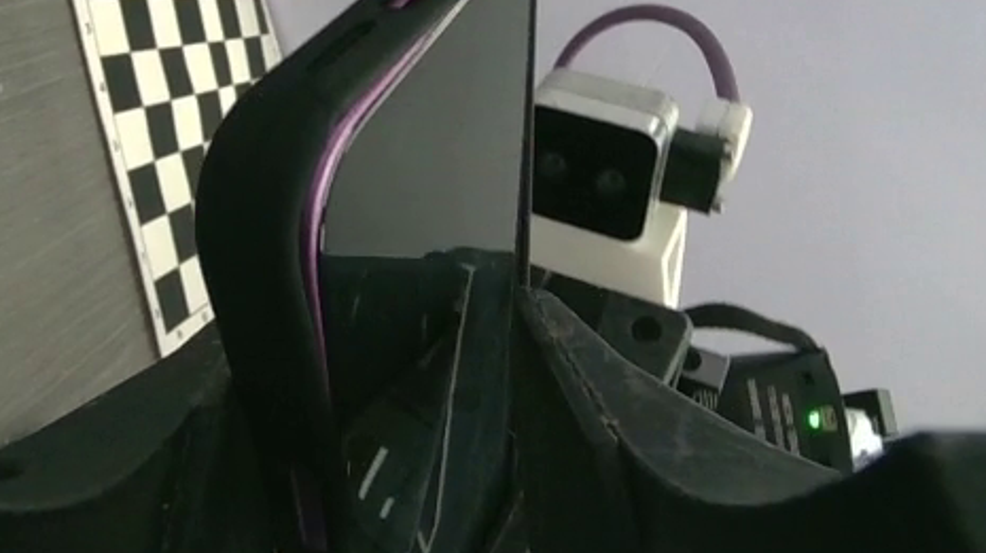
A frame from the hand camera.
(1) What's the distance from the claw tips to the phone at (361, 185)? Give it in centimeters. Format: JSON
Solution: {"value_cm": 6}
